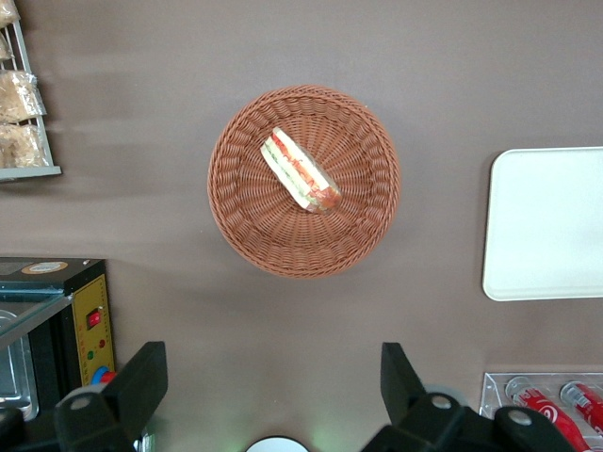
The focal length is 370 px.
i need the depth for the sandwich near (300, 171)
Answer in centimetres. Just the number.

50.4

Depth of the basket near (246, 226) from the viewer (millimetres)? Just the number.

608

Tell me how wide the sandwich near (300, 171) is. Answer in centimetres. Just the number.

5.5

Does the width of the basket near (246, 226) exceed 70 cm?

no

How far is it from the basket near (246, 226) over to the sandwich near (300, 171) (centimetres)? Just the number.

15.6

